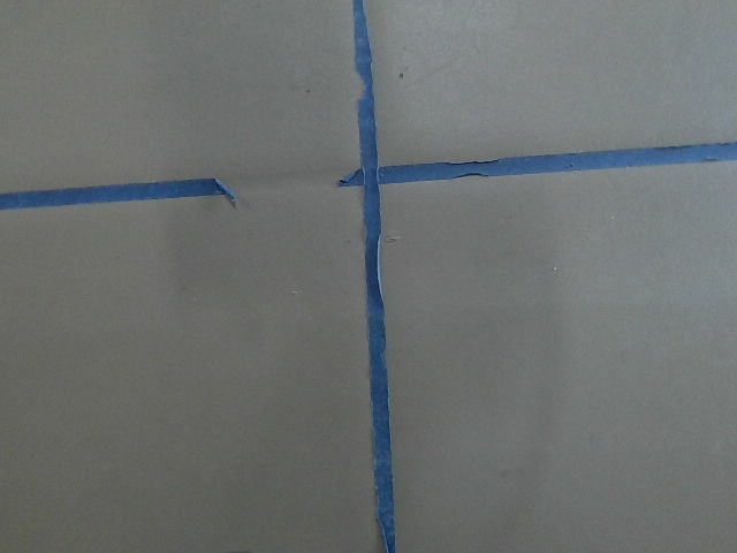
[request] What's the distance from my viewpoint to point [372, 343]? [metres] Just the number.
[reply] 0.303
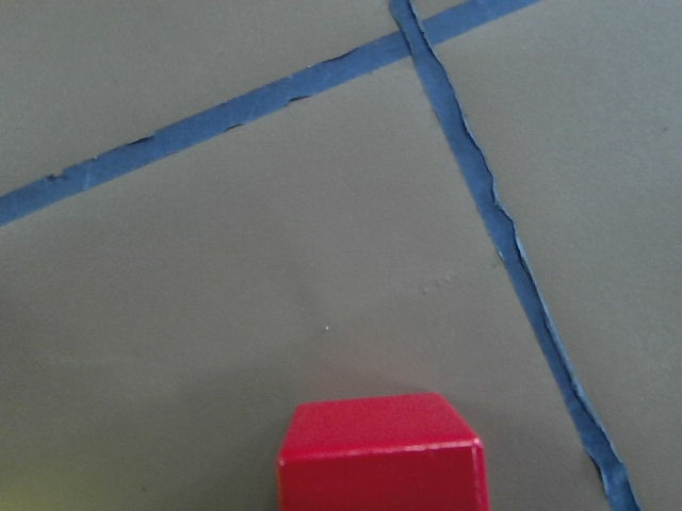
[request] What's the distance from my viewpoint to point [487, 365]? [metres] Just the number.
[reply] 0.166
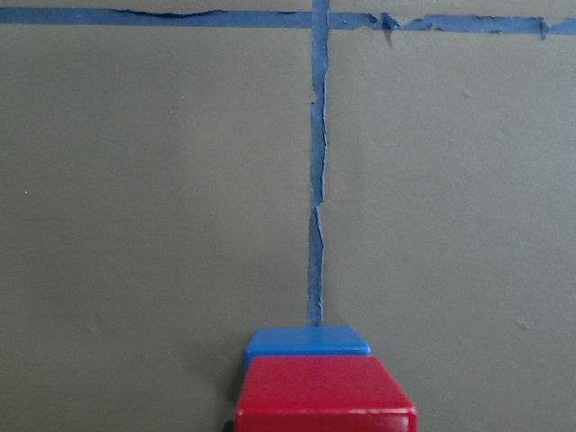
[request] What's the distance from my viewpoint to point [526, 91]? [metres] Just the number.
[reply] 0.230
